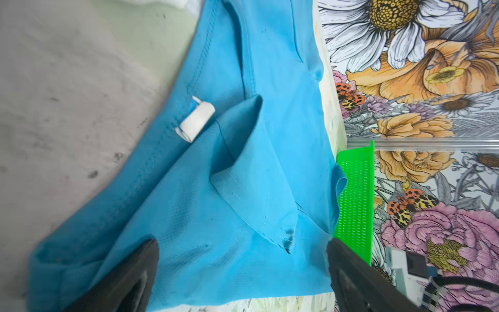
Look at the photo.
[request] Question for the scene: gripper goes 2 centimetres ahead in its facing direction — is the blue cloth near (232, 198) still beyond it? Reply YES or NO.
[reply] YES
